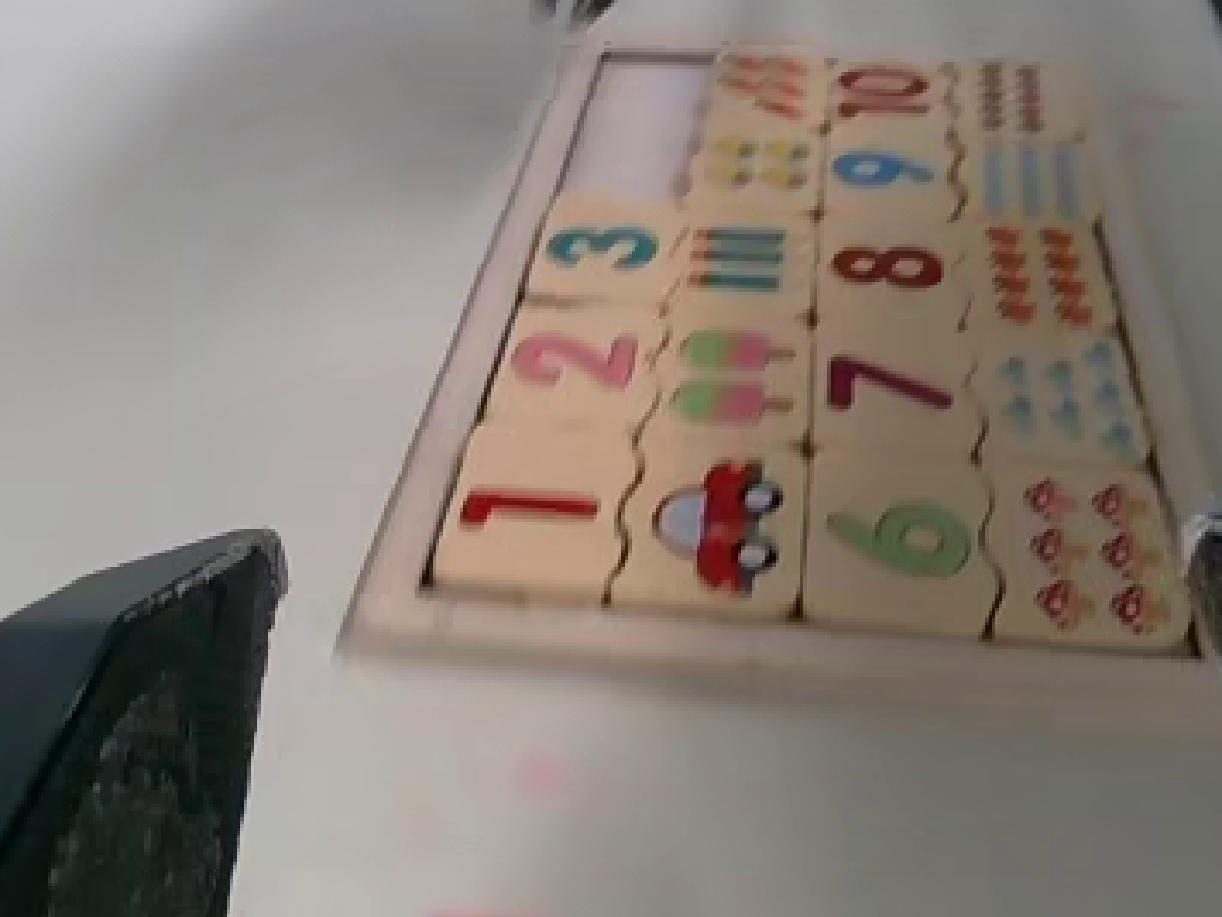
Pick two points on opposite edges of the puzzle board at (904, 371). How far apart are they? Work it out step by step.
Physical span: about 13.2 cm
Endpoints: (453, 341), (1182, 390)
Span in pixels = sqrt((1182 - 453)^2 + (390 - 341)^2) = 731 px
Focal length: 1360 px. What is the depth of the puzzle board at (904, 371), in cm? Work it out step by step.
Depth = focal length * physical span / span in pixels = 1360 * 13.2 / 731 = 24.6 cm
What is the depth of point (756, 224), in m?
0.277
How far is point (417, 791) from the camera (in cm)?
18.4
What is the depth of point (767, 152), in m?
0.298
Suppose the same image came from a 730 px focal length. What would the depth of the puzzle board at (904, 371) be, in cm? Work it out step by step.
Depth = focal length * physical span / span in pixels = 730 * 13.2 / 731 = 13.2 cm
